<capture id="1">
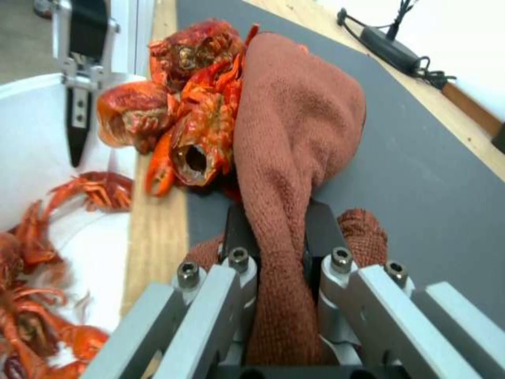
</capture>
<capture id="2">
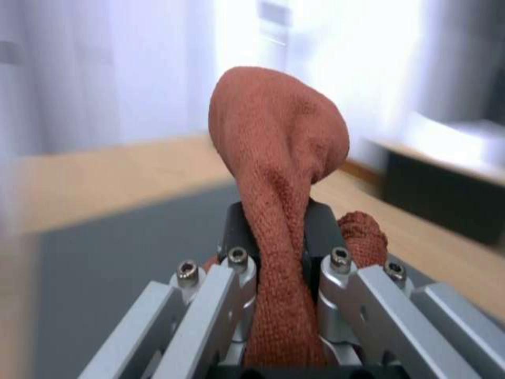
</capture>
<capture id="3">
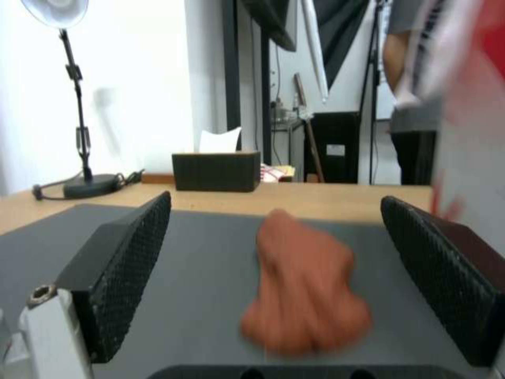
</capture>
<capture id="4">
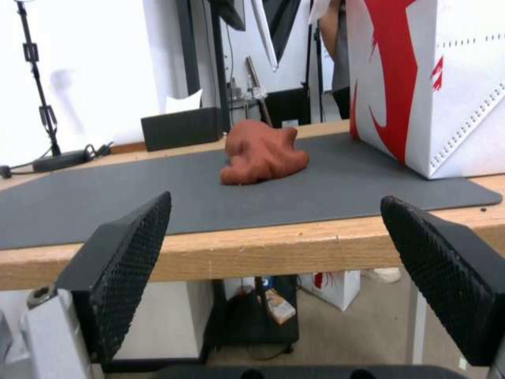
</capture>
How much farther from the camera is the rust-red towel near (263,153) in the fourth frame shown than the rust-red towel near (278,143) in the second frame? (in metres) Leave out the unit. 0.268
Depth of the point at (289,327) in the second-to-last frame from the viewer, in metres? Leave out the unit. 0.235
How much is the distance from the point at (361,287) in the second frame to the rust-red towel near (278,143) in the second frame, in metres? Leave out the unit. 0.057
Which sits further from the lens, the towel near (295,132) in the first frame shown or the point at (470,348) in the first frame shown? towel near (295,132) in the first frame shown
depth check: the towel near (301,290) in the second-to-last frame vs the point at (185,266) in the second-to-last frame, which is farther point at (185,266) in the second-to-last frame
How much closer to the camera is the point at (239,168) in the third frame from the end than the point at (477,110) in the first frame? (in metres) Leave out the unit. 0.423
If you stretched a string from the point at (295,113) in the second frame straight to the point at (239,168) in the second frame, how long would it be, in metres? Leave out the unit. 0.041
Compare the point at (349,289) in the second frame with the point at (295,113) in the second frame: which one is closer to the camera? point at (349,289) in the second frame
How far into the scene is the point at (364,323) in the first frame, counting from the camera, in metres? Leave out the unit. 0.077
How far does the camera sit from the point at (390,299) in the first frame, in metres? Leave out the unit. 0.068
